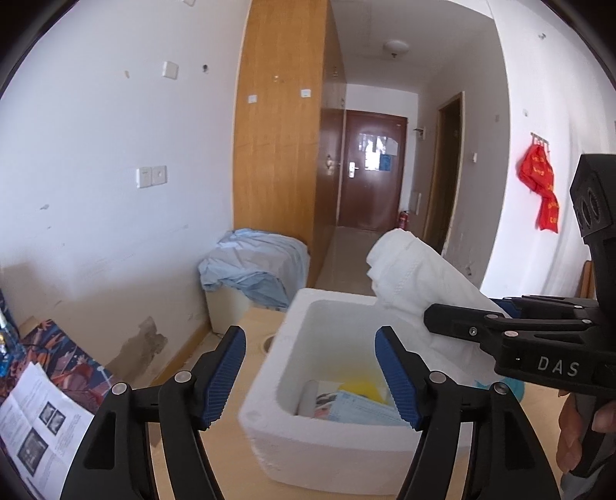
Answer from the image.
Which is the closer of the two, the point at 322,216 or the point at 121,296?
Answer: the point at 121,296
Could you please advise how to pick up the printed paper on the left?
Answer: Grip an edge gently, without creasing it.
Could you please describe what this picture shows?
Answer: A black gripper labelled DAS holds a crumpled white item over an open white box on a table, in a room with white walls, a tall wooden cabinet and a dark reddish-brown door in the background.
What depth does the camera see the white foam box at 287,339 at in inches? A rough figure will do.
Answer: 8 inches
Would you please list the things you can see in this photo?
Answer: Black grippers, a white box with items inside, a crumpled white item, printed paper, a light blue cloth, a wooden cabinet, a door and a red hanging item.
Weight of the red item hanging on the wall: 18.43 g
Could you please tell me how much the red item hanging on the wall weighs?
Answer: 18.43 g
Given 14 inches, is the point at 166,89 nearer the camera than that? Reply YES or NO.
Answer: NO
